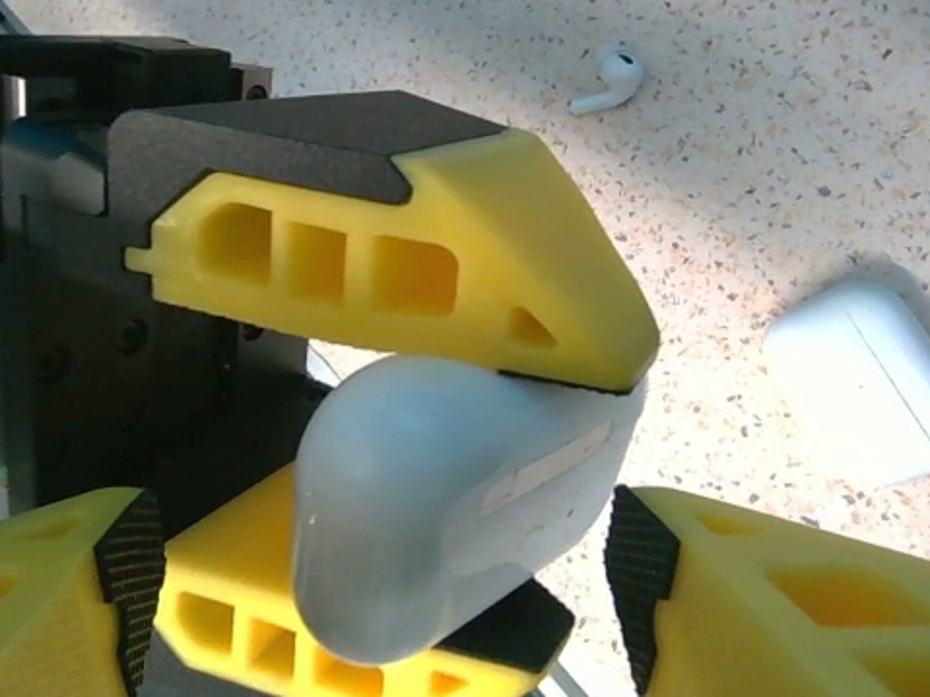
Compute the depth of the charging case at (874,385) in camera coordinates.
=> about 22.6cm
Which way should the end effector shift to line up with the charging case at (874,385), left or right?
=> right
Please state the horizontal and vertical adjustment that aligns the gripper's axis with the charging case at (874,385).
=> 14.9cm to the right, then 6.6cm down
